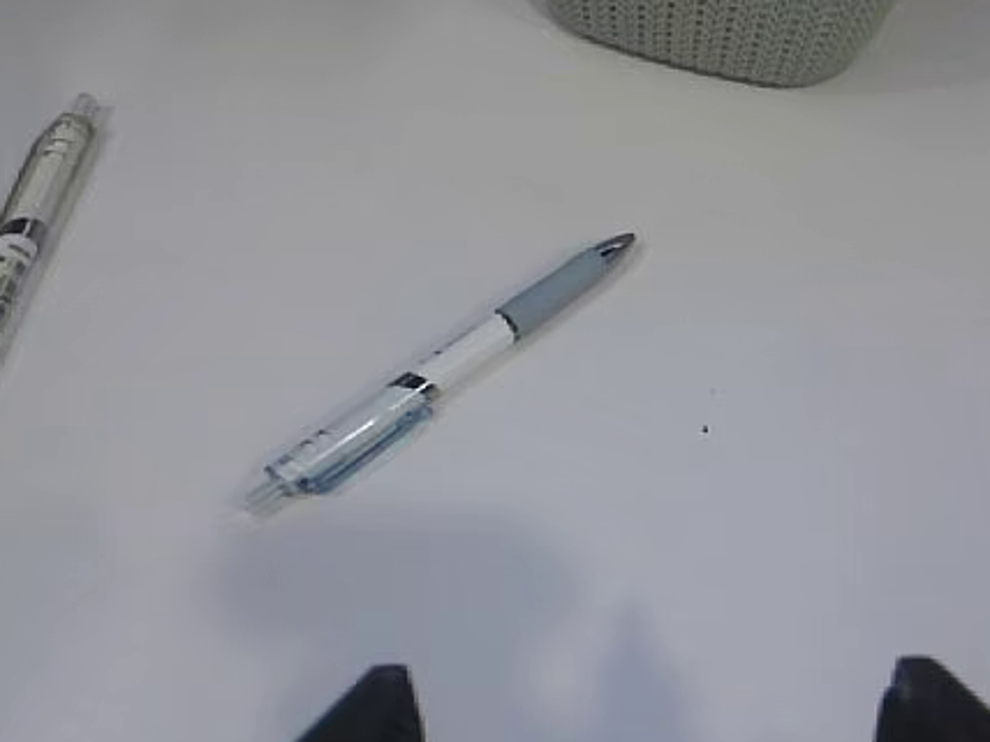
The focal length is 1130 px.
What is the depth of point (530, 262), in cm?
37.1
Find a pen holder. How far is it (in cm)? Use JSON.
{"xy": [778, 15], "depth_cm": 37.4}
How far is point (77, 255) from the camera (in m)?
0.36
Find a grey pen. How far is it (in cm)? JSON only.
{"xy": [361, 431], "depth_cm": 32.8}
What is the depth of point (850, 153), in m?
0.40
